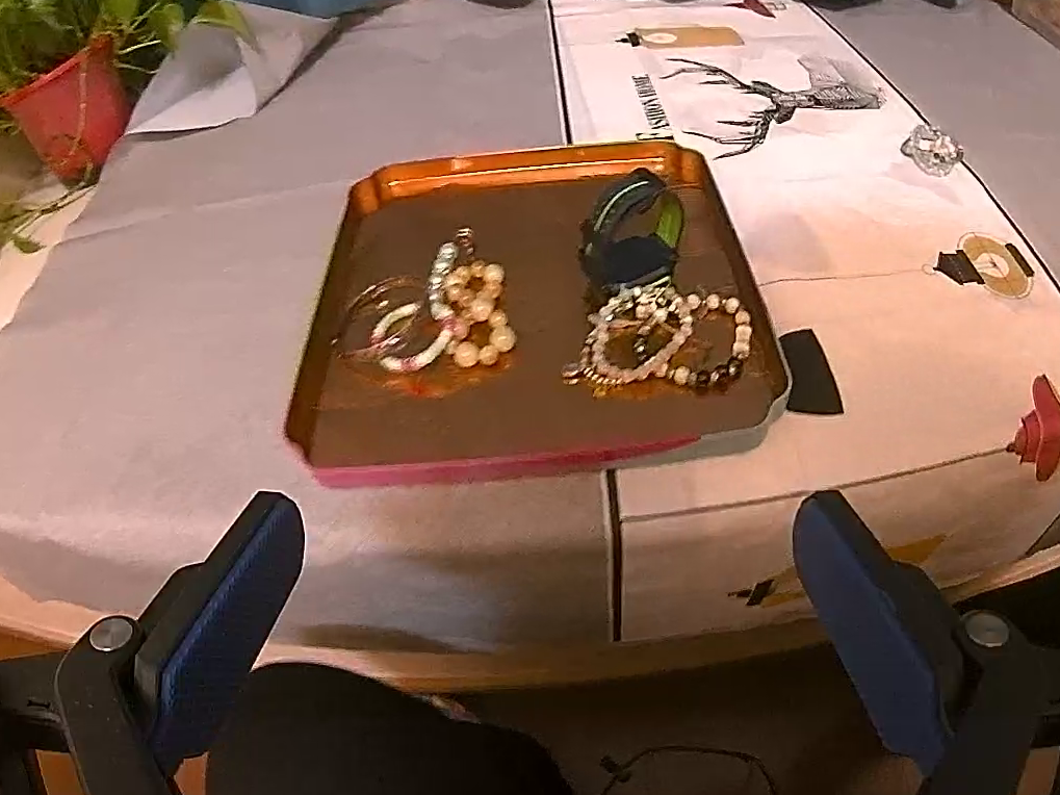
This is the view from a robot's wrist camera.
Does the orange tray at column 386, row 401 measure over 40 cm across?
A) No
B) Yes
A

With the orange tray at column 386, row 401 as the goal, is the required motion of the potted plant to the left or to the right in the image?
A) left
B) right
B

The orange tray at column 386, row 401 doesn't move, so does the potted plant have to travel farther from the camera or closer to the camera to get to it?
A) closer
B) farther
A

On the screen, which way vertically is the orange tray at column 386, row 401 from the potted plant? Up or down?
A) up
B) down
B

